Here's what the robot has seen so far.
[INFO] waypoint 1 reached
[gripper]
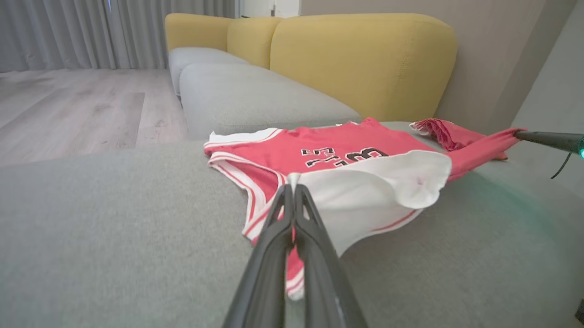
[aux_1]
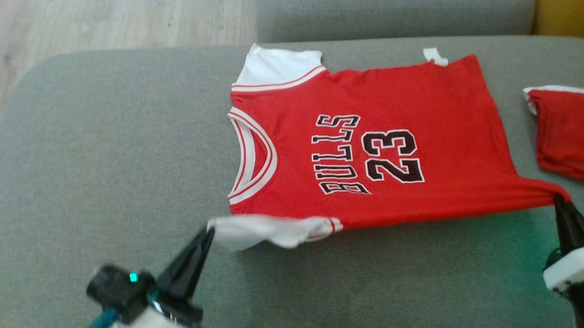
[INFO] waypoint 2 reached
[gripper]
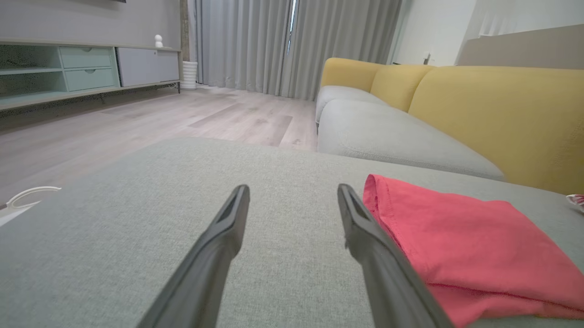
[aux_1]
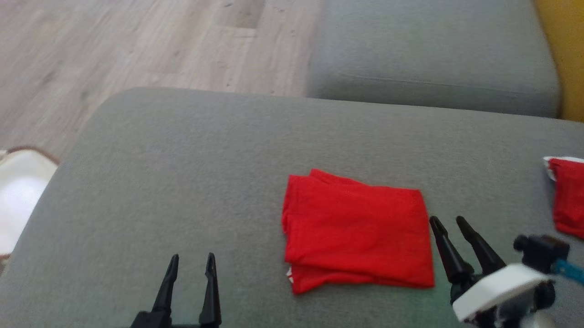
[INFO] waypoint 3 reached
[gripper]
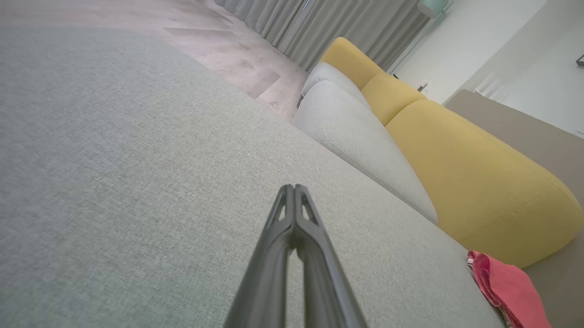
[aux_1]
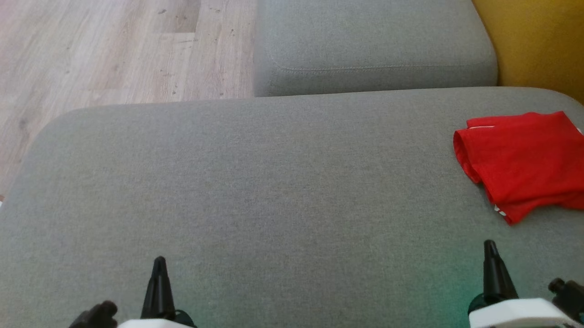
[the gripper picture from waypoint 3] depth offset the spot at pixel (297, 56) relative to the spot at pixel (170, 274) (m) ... 3.22
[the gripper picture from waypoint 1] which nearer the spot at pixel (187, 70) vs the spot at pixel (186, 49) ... spot at pixel (187, 70)
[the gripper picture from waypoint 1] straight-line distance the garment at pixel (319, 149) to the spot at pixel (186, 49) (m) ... 2.21
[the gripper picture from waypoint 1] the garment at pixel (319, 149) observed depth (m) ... 0.37
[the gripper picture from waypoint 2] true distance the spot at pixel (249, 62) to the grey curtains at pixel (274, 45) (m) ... 0.47
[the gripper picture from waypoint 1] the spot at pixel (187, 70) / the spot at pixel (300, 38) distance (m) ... 0.64
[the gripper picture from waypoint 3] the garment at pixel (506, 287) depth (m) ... 0.39
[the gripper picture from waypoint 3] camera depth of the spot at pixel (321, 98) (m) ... 1.04
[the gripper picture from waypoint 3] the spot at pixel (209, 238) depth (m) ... 0.17
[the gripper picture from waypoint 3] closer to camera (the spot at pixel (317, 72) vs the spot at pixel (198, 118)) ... spot at pixel (198, 118)
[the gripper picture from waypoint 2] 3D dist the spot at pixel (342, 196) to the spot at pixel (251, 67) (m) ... 3.92
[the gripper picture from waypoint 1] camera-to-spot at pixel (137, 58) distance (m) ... 2.83
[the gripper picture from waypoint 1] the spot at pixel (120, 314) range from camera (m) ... 0.15
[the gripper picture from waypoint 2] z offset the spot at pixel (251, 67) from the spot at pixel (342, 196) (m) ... 3.45
